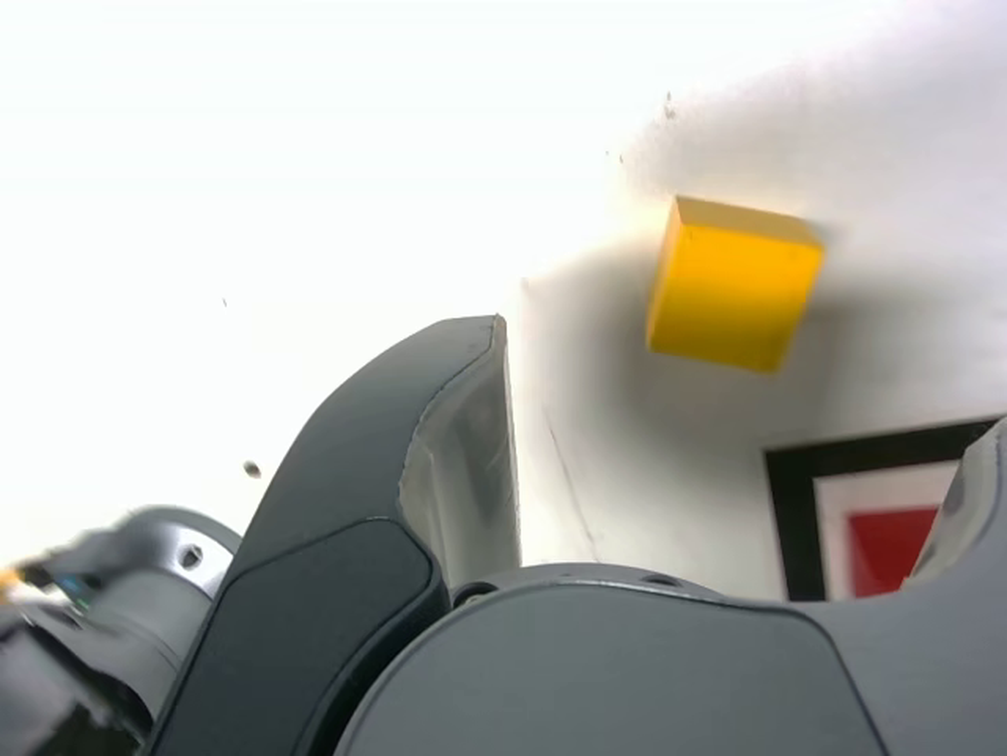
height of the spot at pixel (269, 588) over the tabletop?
It's 17.4cm up.
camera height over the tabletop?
It's 21.8cm up.
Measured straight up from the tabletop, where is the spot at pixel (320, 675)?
It's 18.2cm up.
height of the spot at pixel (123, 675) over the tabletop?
Its height is 7.7cm.
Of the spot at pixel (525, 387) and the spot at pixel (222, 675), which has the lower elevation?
The spot at pixel (525, 387) is lower.
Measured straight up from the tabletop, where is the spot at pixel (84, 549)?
Its height is 1.8cm.
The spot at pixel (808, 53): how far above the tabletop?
It's 0.0cm up.
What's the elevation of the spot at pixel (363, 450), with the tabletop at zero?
It's 15.2cm up.
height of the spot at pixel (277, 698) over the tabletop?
Its height is 18.5cm.
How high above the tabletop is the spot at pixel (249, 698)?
Its height is 18.5cm.
